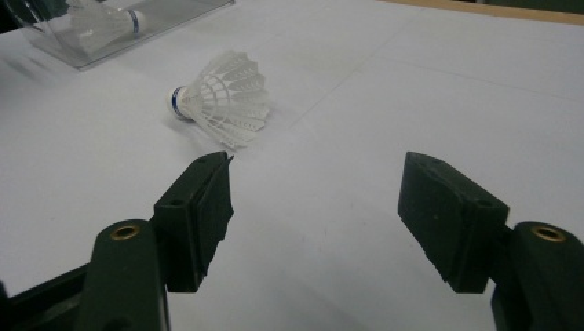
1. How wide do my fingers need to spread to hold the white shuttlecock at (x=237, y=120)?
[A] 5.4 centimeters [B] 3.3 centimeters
[A]
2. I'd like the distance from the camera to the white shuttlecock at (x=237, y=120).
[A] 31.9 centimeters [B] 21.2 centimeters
[B]
